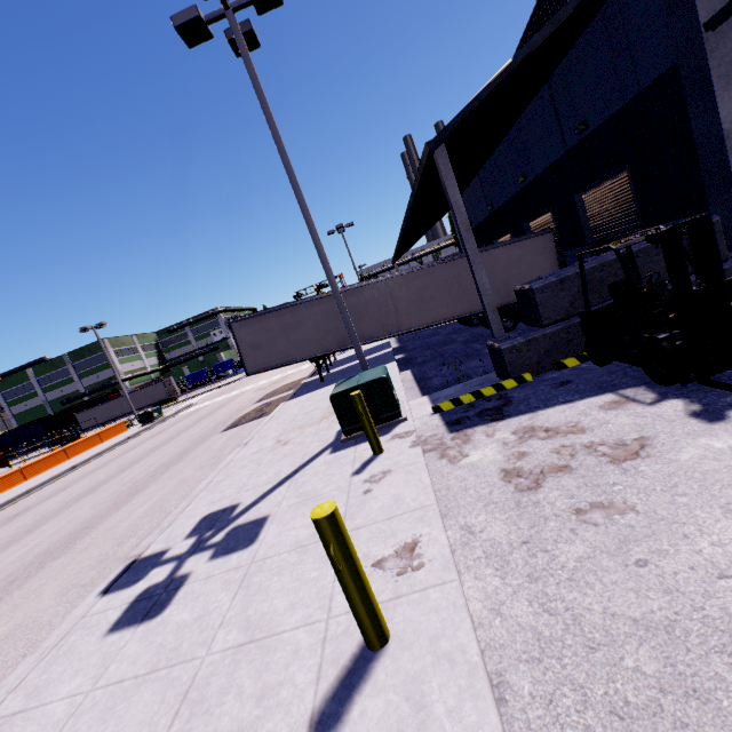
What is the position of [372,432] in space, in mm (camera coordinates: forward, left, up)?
(6488, -112, -1186)

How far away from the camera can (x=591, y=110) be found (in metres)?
11.5

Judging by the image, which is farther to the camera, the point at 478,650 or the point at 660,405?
the point at 660,405

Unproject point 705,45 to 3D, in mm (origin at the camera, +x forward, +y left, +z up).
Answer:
(7605, -7047, 6667)

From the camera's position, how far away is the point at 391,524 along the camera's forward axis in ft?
14.3

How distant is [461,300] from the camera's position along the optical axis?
661 inches

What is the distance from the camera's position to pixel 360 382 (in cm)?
780

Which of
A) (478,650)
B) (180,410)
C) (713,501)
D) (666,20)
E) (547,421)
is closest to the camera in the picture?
(478,650)

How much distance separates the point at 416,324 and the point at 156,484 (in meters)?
12.0

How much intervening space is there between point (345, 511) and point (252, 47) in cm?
1124

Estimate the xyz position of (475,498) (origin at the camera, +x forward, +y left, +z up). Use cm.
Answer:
(452, -135, -163)

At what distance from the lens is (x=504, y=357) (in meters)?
8.01

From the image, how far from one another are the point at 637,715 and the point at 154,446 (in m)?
21.6

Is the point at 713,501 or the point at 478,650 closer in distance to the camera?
the point at 478,650

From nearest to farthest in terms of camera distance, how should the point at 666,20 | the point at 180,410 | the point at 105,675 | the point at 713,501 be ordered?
the point at 713,501 → the point at 105,675 → the point at 666,20 → the point at 180,410

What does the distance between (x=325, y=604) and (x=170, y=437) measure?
20.1 meters

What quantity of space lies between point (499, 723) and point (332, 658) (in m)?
1.35

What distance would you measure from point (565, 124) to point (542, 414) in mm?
12376

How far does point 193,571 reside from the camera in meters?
5.02

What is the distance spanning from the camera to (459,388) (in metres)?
9.41

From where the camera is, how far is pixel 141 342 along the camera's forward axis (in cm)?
7856

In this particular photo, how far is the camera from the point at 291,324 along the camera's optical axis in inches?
679

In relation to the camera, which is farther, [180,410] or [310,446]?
[180,410]
